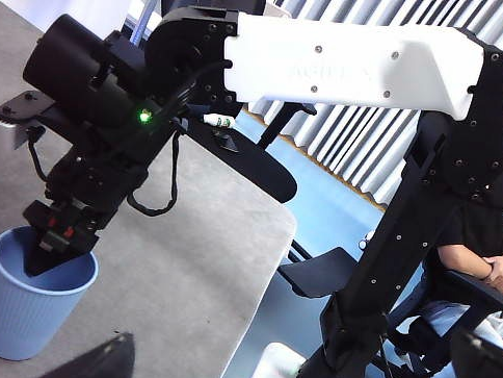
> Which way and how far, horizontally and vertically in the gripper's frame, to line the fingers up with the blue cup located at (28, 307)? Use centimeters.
left: 21.7, down: 10.8
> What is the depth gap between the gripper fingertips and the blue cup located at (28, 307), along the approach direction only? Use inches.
9.2
